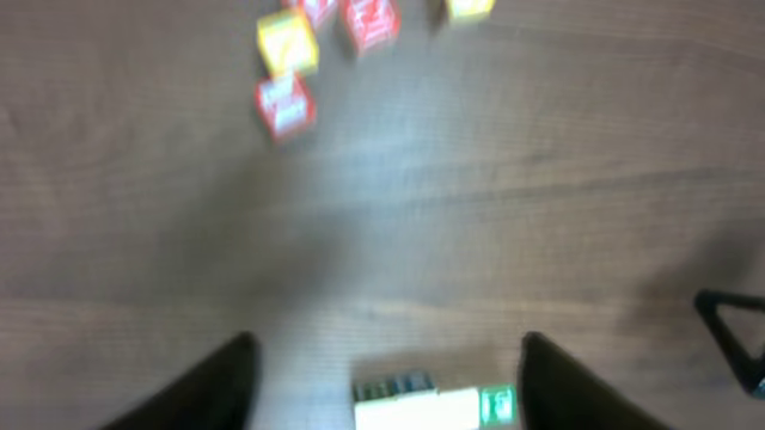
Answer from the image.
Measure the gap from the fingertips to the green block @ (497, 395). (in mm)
235 mm
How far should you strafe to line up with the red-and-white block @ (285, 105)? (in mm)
Left 60 mm
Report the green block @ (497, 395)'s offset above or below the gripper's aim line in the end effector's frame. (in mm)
Down 176 mm
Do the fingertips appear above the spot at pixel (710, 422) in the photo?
Yes
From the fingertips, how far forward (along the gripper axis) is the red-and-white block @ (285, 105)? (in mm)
173 mm
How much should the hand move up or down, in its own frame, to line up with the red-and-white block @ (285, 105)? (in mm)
Up 28 mm
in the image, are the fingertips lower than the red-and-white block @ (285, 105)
Yes
